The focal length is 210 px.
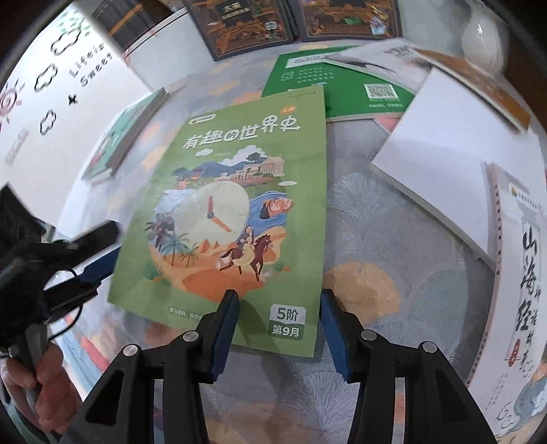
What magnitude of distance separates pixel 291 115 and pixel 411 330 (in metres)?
0.192

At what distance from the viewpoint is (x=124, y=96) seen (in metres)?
0.494

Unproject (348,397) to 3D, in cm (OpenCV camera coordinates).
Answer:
(4.2, 9.1, 9.3)

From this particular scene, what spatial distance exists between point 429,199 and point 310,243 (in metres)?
0.084

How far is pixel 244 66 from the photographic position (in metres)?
0.276

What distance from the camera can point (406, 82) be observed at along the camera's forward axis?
0.449 feet

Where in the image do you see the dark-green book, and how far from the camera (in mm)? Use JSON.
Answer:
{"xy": [345, 85], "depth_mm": 163}

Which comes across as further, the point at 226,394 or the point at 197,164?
the point at 197,164

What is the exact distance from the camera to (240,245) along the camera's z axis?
0.445ft

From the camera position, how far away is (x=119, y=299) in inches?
5.54

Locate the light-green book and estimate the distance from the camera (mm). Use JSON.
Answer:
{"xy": [236, 211], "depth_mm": 145}

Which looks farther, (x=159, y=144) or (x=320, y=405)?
(x=159, y=144)

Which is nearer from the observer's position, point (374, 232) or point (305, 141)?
point (374, 232)

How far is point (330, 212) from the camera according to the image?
0.441 ft

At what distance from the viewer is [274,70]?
0.744ft

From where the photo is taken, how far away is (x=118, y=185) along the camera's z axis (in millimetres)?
256

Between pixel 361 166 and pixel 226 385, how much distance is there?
18.1 cm

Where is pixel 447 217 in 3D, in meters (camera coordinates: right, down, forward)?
(0.108, -0.015, 0.100)

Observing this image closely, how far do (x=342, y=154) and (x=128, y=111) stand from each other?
0.532 metres
